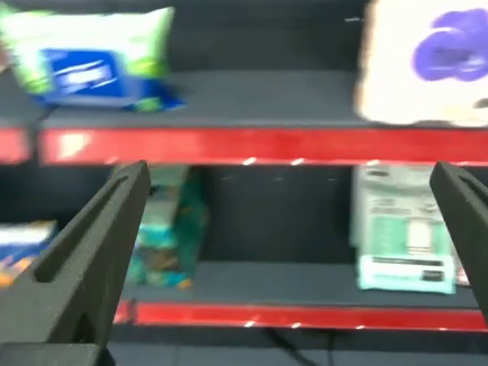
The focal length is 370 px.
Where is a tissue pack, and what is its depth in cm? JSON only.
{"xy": [87, 57], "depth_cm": 39.2}
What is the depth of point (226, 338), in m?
0.941
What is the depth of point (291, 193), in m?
0.834
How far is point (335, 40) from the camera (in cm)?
57.2
